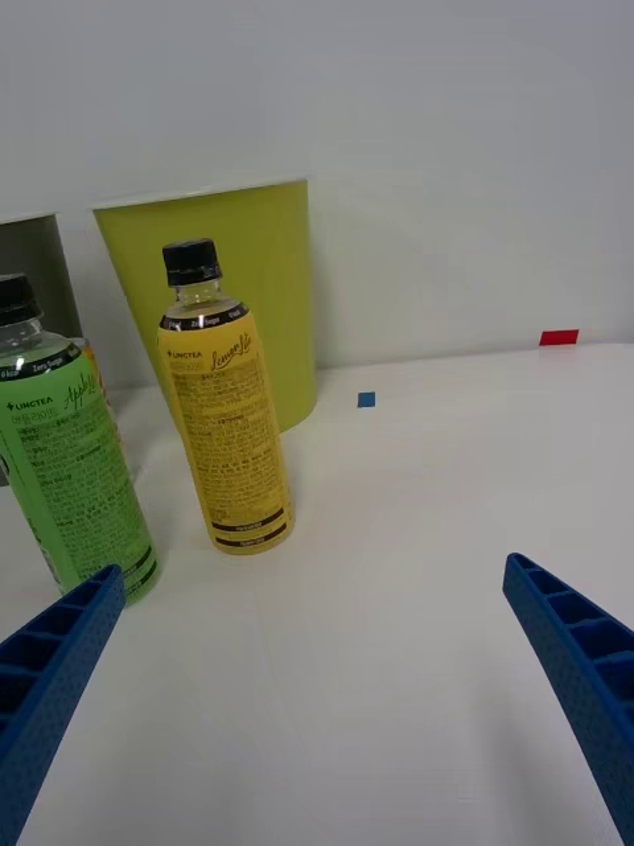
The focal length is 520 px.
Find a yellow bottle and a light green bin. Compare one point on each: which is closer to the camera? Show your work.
Yellow bottle: at (225, 423), depth ≈ 31.4 cm
Light green bin: at (266, 278), depth ≈ 44.7 cm
Compare the depths: 31.4 < 44.7
Answer: yellow bottle
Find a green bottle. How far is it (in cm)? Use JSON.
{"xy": [71, 464], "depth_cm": 28.1}
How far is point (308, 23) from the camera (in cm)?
49.5
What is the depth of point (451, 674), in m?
0.264
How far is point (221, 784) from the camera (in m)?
0.229
